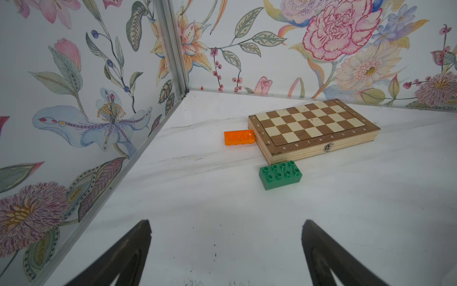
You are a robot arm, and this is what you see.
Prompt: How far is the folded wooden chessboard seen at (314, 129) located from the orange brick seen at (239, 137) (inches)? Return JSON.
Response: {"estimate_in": 6.1}

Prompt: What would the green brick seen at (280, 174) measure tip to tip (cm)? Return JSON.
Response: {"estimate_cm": 6.7}

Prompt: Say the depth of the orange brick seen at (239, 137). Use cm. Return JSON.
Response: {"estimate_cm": 34.6}

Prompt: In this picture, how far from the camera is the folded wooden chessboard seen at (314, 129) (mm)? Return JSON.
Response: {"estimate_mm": 328}

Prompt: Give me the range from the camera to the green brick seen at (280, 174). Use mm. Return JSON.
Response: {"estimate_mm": 266}

